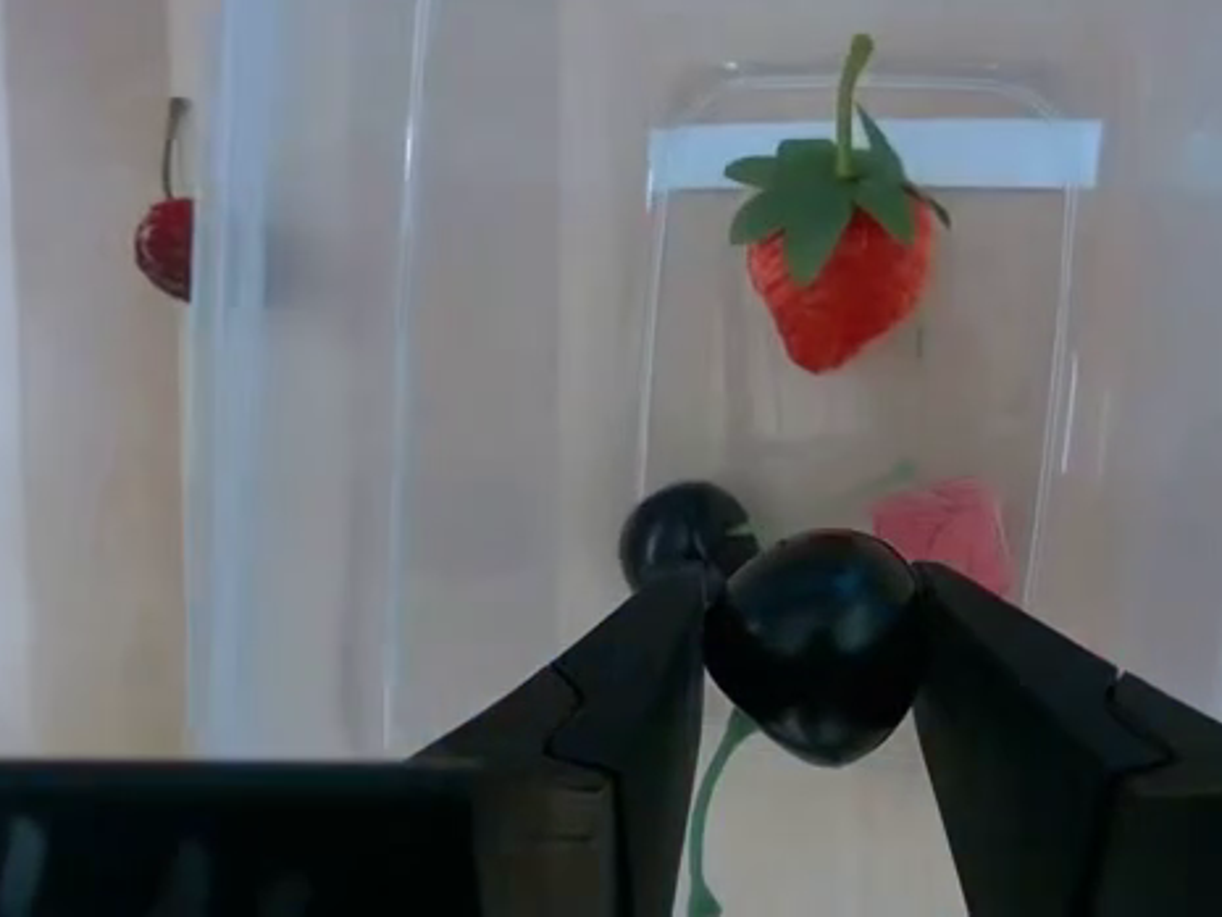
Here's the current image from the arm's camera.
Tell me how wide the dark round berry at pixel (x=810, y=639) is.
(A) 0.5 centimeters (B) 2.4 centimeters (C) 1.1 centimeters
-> (B) 2.4 centimeters
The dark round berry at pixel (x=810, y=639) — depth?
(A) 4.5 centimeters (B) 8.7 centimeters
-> (B) 8.7 centimeters
